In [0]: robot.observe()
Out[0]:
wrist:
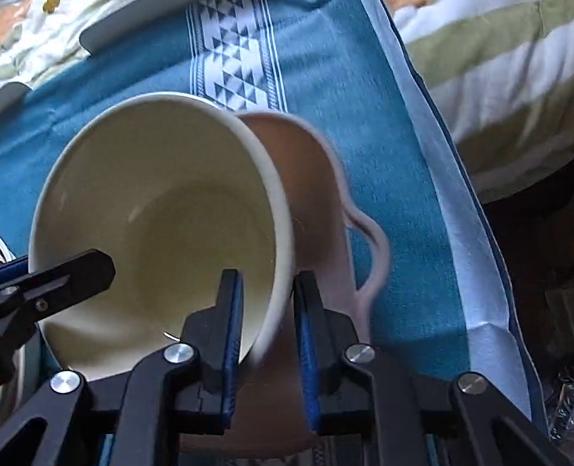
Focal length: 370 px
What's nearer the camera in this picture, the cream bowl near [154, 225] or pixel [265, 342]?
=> pixel [265, 342]
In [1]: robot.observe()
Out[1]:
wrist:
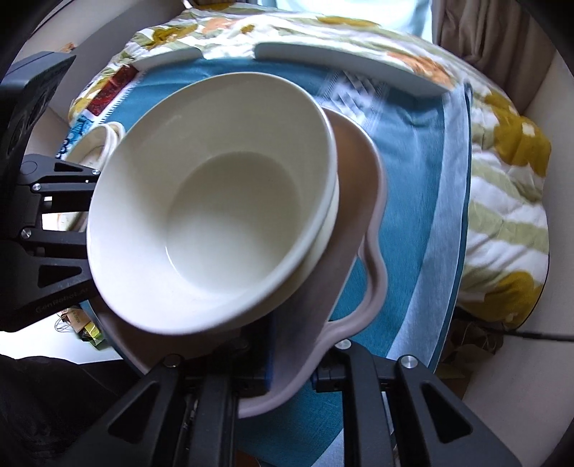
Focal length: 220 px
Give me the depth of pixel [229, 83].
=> about 8.9 cm
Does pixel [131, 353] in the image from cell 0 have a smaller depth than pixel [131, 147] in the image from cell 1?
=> nope
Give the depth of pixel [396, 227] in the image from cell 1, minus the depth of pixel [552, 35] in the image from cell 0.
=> -19.3 cm
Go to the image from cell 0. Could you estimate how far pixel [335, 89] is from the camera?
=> about 22.3 cm
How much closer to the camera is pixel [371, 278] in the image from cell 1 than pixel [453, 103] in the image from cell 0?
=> 30.6 cm
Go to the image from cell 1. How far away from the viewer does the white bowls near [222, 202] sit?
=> about 11.8 cm
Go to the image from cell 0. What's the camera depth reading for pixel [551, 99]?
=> about 35.9 cm
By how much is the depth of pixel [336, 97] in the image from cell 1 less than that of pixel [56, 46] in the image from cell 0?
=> 47.4 cm
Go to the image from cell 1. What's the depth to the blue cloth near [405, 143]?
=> about 17.4 cm
